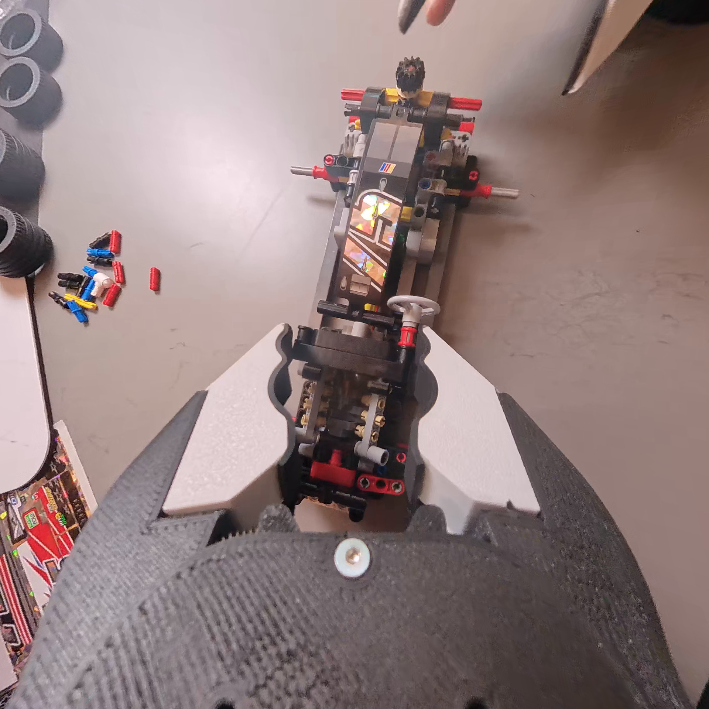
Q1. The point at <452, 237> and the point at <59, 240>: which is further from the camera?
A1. The point at <59, 240>

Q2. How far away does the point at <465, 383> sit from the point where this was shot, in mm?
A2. 95 millimeters

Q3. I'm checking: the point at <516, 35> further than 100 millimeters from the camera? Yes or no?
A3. Yes

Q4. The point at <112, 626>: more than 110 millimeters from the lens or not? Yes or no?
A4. No

